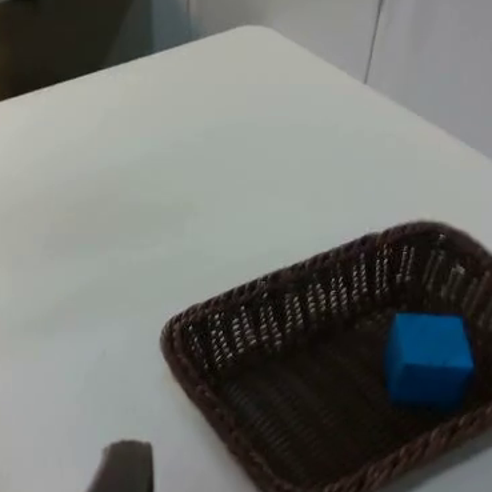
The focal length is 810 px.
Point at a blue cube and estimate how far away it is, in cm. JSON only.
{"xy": [428, 355], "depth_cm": 60.2}
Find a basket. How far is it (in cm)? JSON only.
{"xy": [278, 358], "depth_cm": 67.5}
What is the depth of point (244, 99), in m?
1.004
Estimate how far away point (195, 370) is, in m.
0.598
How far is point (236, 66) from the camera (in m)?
1.063
